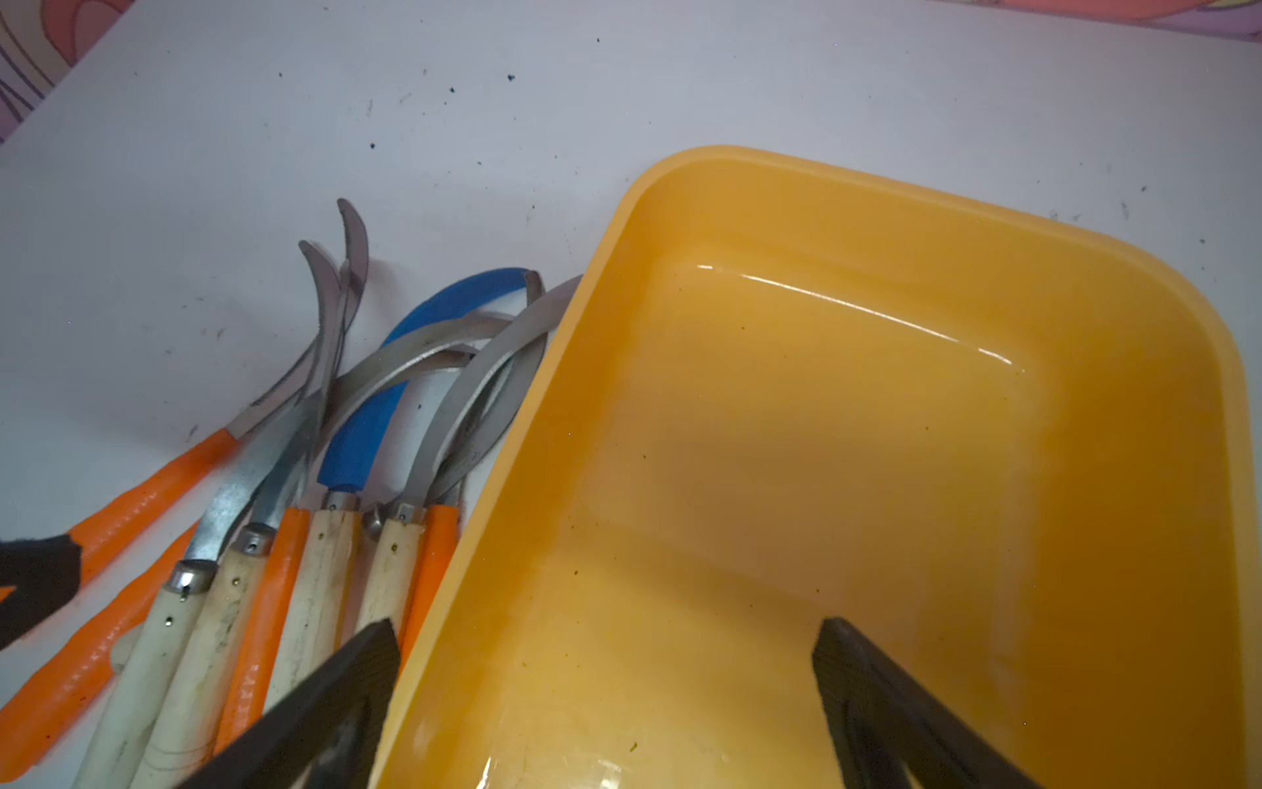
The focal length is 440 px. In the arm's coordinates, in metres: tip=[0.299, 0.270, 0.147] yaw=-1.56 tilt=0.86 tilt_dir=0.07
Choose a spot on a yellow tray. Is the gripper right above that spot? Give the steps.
Yellow tray: at (888, 442)
Spot straight below the gripper: (632, 615)
Offset right in the picture ≈ 0.136 m
Offset up in the picture ≈ 0.078 m
Picture right, in the arm's axes = (cos(yaw), sin(yaw)) = (cos(-1.56), sin(-1.56)) = (0.011, -1.000)
Picture up, in the arm's axes = (-sin(yaw), cos(yaw)) = (1.000, 0.011)
Move = offset right × picture right + offset up × picture up = 0.136 × (0.011, -1.000) + 0.078 × (1.000, 0.011) = (0.079, -0.135) m
New position = tip + move = (0.299, 0.270) + (0.079, -0.135) = (0.378, 0.135) m
Distance to move = √(0.079² + (-0.135)²) = 0.156 m
Lined up (within 0.02 m)? 0.156 ≥ 0.02, so no
